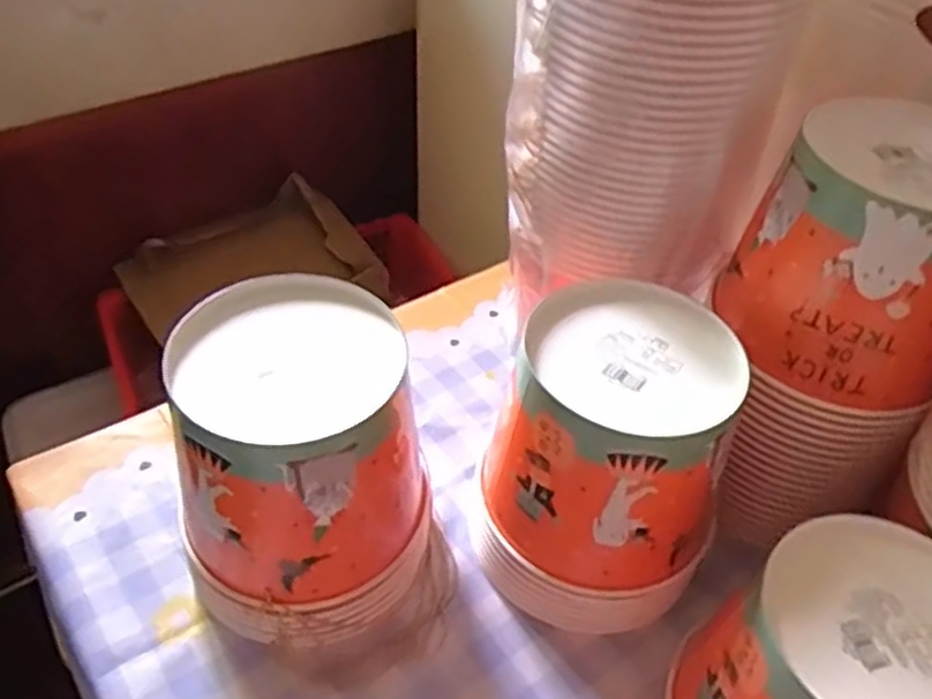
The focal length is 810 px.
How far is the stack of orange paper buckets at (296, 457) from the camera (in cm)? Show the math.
Endpoints: (296, 271), (298, 646)
Physical size ≈ 23.5 cm
Size in pixels = √((298 - 296)² + (646 - 271)²) = 375 px
Depth = focal length × physical size / size in pixels = 810 × 23.5 / 375 = 50.8 cm
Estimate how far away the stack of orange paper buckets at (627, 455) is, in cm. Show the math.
Endpoints: (645, 281), (564, 629)
Physical size ≈ 23.3 cm
Size in pixels = √((645 - 564)² + (629 - 281)²) = 357 px
Depth = focal length × physical size / size in pixels = 810 × 23.3 / 357 = 52.9 cm
